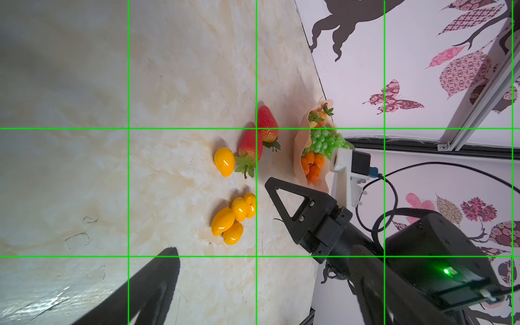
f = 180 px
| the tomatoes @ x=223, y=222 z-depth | 24 centimeters |
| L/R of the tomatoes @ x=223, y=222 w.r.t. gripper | left |
